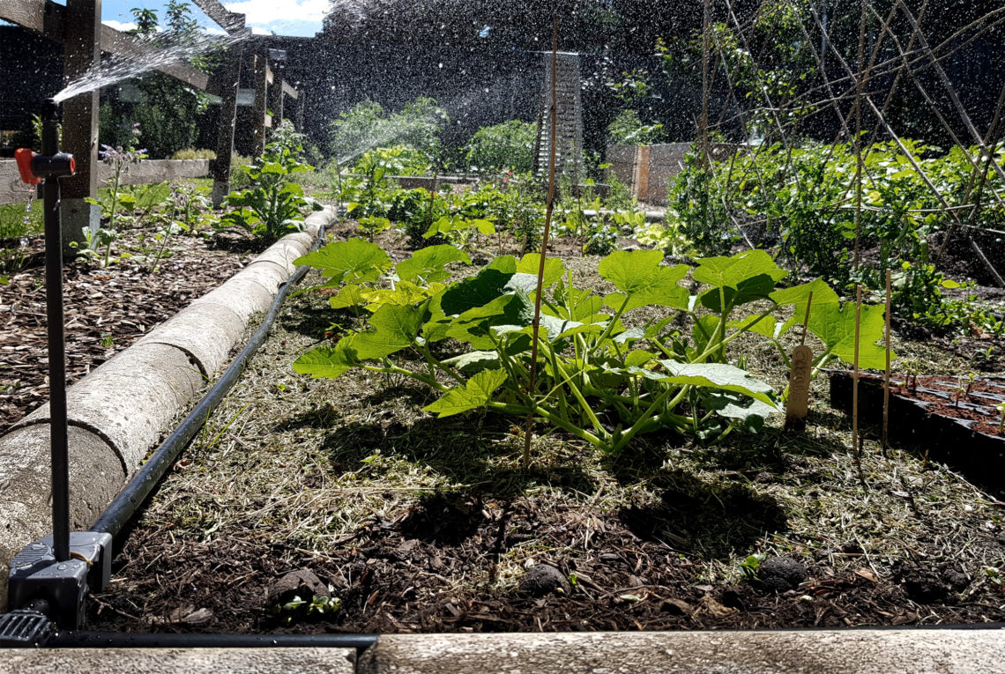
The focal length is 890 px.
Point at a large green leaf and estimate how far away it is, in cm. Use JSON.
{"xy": [837, 322], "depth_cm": 201.0}
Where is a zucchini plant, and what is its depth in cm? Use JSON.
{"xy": [579, 336], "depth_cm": 207.7}
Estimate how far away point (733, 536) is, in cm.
161.6
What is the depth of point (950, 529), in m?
1.659
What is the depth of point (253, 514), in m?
1.653
